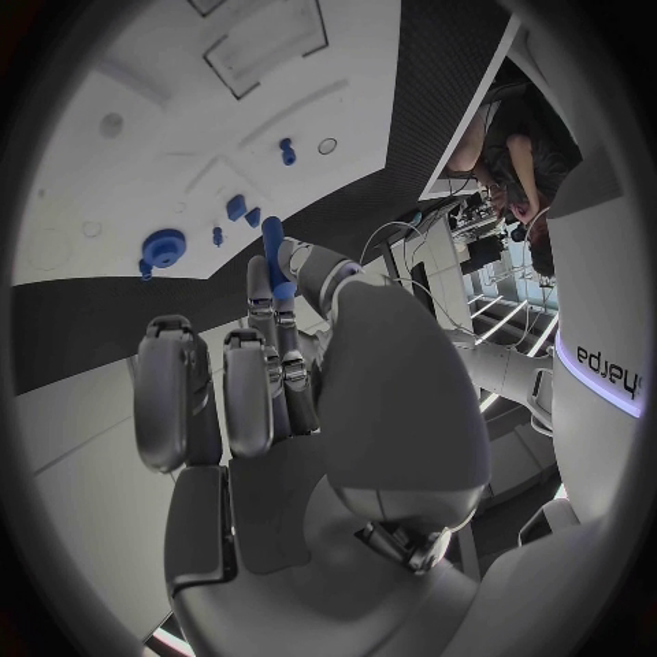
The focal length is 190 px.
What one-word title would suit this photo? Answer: Grasp
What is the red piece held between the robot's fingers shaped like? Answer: It's blue, not red, and roughly cylindrical.
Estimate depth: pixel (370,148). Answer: ~199 mm.
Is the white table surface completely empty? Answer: No, several blue pieces are lying on it.
